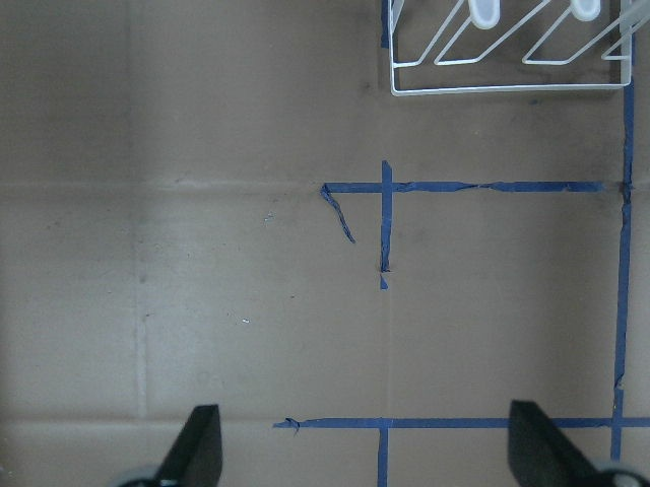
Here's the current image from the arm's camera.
the point at (16,125) z distance from camera	46.5cm
Distance (the point at (303,56), the point at (514,287))	31.0cm
the point at (496,67) camera depth	45.9cm
the point at (514,287) observed depth	47.2cm
